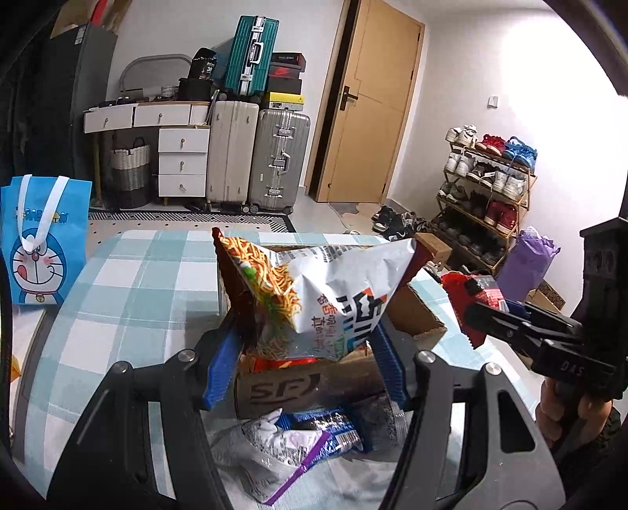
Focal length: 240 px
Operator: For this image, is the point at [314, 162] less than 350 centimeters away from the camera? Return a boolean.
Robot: true
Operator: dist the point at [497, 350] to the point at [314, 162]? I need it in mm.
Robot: Around 2636 millimeters, point to point.
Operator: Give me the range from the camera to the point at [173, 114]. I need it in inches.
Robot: It's roughly 62.8 inches from the lens.
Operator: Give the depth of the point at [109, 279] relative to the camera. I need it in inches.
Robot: Estimated at 15.5 inches.
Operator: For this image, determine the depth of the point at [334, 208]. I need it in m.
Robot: It's roughly 2.741 meters from the lens.
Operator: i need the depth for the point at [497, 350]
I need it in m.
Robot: Approximately 0.426 meters.
